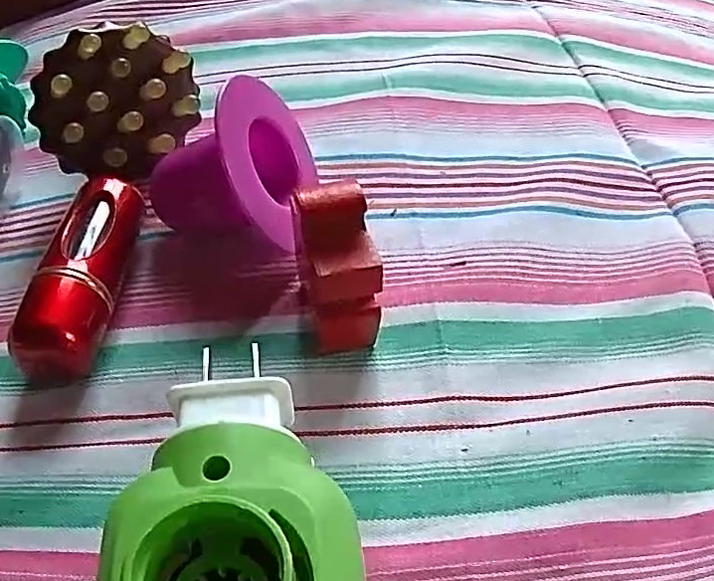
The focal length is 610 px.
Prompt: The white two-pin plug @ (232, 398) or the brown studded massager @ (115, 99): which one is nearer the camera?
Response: white two-pin plug

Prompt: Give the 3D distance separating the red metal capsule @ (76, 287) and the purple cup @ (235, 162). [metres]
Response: 0.055

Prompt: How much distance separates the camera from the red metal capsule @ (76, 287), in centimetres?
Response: 15.5

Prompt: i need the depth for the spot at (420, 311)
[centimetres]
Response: 17.5

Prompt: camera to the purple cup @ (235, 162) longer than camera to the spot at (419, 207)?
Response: no

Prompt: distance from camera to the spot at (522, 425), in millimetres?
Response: 150

